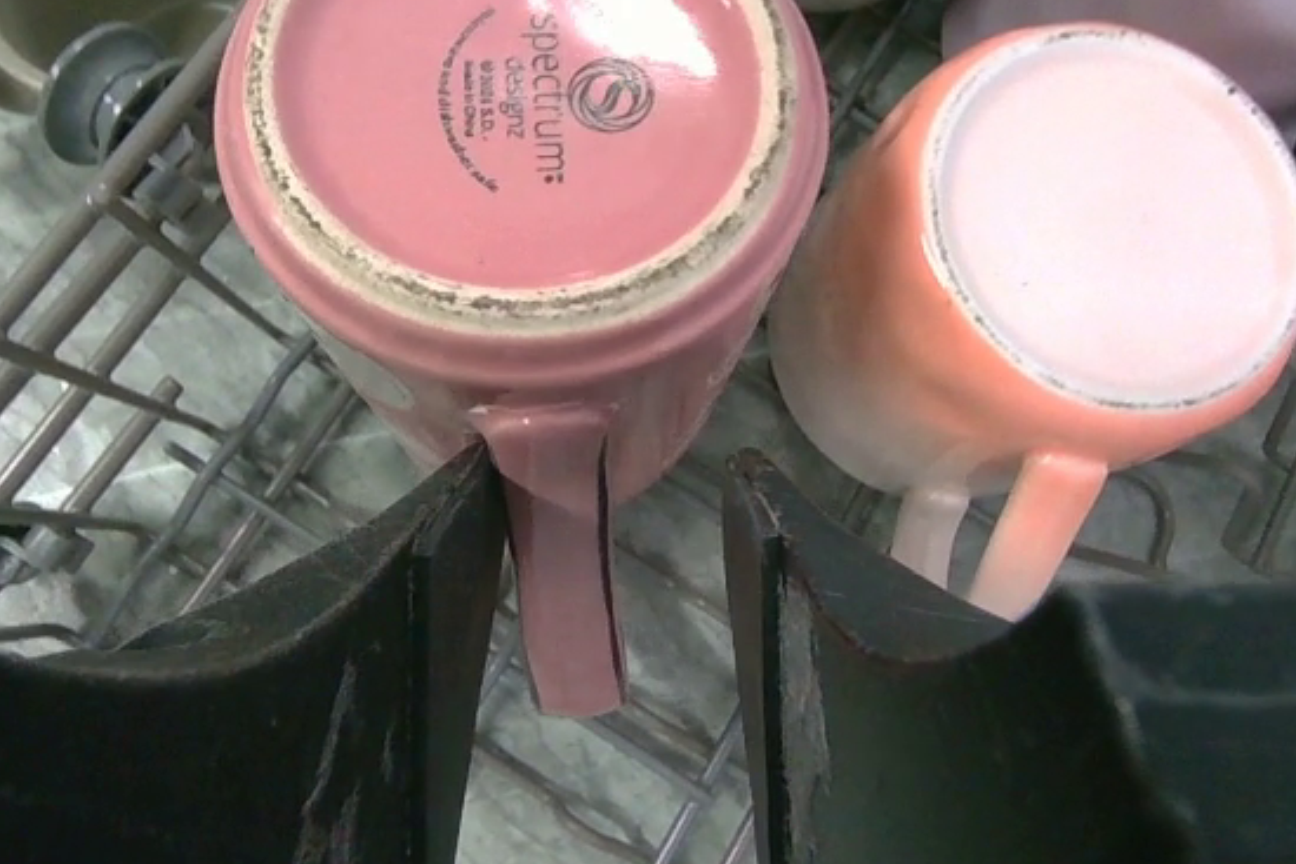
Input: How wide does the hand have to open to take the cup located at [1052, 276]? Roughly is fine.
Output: Around 78 millimeters.
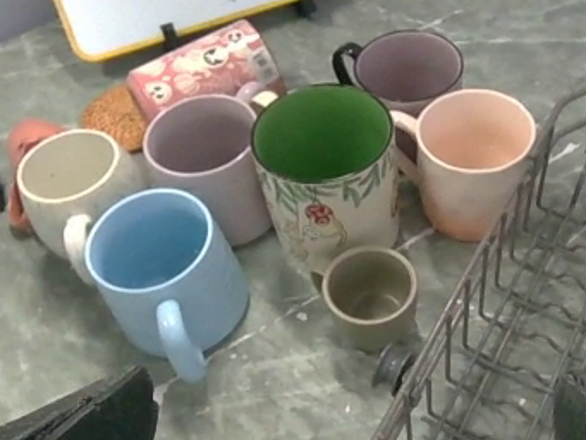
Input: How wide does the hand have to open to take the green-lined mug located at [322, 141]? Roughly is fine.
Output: Around 98 millimeters.
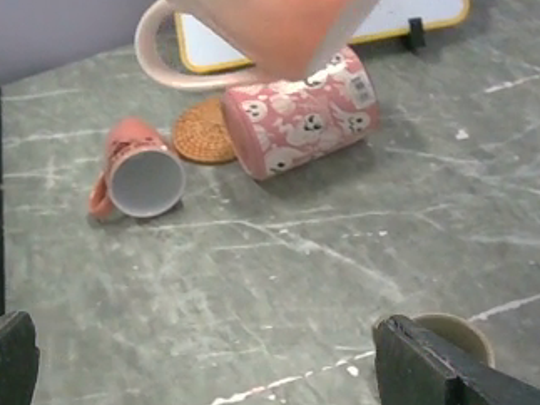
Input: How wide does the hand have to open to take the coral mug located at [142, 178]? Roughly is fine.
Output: Around 74 millimeters.
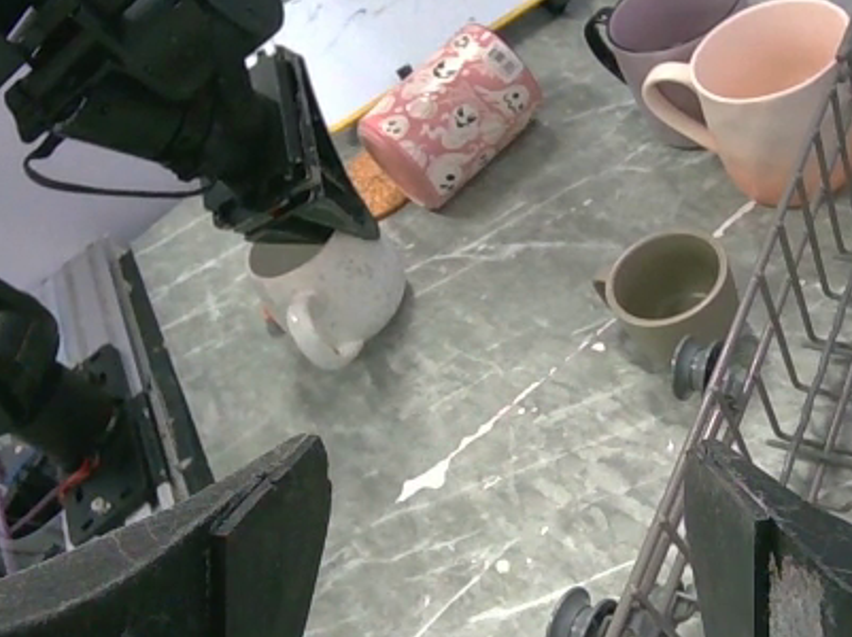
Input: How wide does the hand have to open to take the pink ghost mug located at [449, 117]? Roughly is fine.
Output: Around 81 millimeters.
